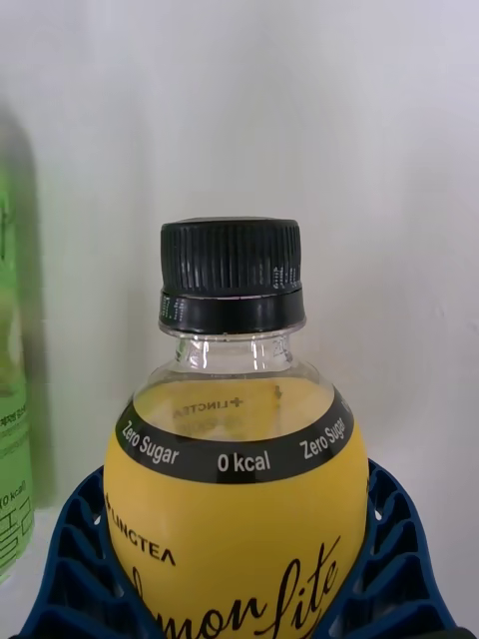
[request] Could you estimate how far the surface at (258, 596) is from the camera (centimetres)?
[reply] about 8.8 cm
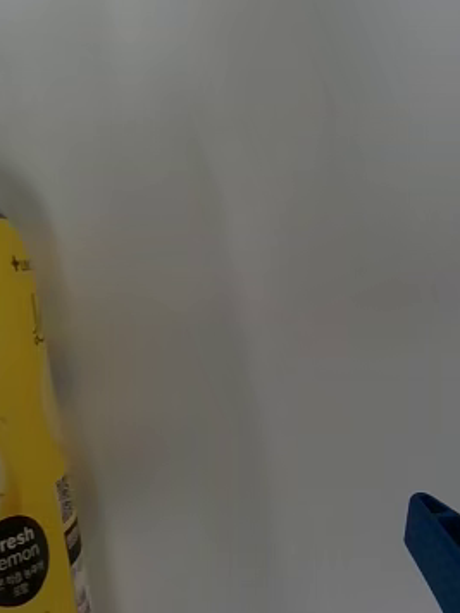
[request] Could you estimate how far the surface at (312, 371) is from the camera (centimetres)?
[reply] about 19.3 cm
